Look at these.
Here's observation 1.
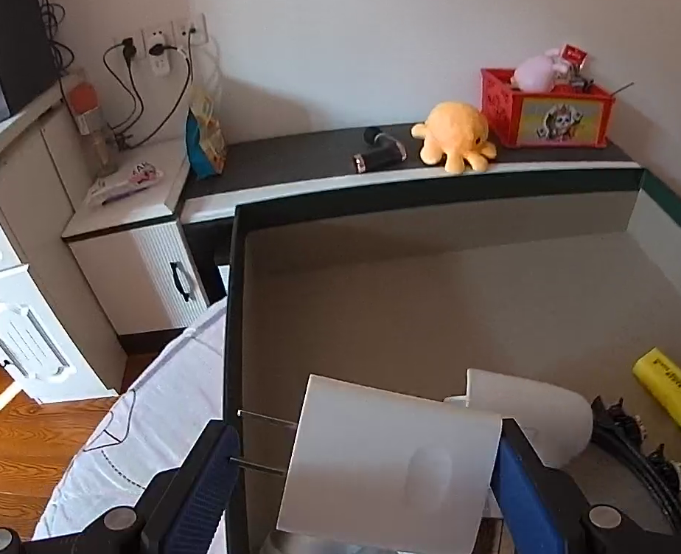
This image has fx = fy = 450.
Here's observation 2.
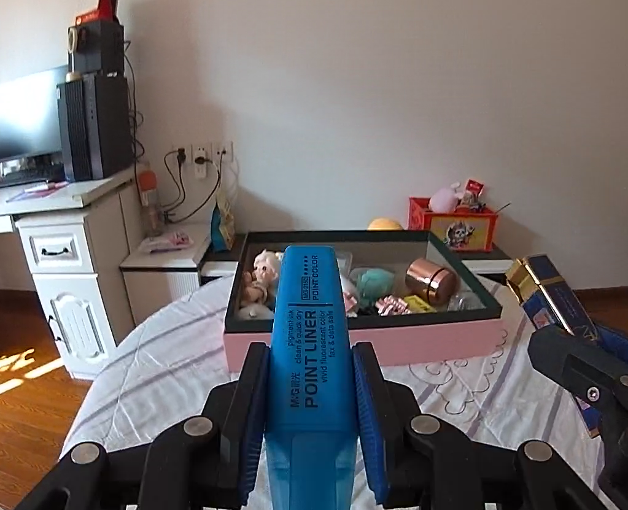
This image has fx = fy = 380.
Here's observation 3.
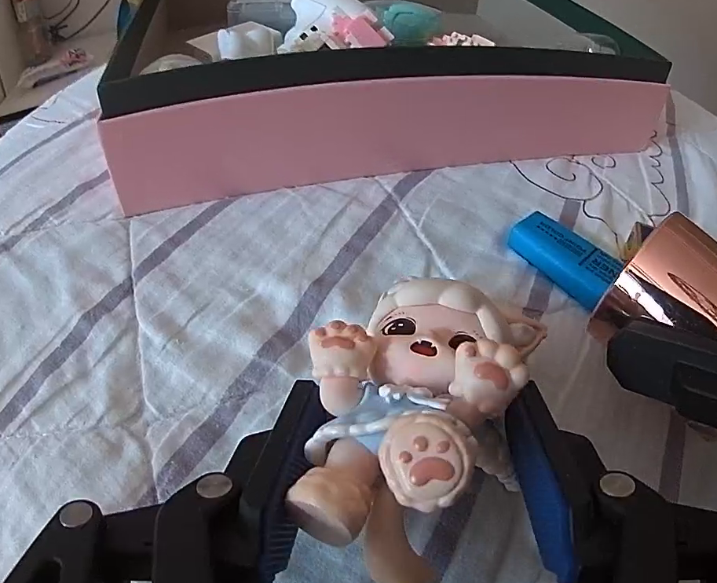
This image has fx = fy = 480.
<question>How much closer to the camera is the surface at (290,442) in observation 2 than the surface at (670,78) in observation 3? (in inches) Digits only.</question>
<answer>60.2</answer>
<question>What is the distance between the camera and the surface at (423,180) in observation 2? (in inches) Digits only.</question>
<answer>60.4</answer>
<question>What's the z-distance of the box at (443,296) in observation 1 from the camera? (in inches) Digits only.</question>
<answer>10.1</answer>
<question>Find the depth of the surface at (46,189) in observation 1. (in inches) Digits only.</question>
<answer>33.9</answer>
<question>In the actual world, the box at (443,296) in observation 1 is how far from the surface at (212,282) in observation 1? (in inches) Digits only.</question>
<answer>35.6</answer>
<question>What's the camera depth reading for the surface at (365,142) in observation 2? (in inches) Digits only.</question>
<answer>57.9</answer>
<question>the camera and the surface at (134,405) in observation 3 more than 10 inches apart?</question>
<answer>nope</answer>
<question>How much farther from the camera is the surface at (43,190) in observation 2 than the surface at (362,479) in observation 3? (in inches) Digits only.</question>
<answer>38.7</answer>
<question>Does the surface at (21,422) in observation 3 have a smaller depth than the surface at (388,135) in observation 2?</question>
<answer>yep</answer>
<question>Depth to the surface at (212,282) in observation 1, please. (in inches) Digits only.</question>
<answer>42.5</answer>
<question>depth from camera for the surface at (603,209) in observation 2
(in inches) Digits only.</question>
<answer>63.3</answer>
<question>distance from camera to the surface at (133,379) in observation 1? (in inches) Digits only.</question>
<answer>44.4</answer>
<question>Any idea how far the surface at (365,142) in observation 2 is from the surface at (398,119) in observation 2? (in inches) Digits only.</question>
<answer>6.6</answer>
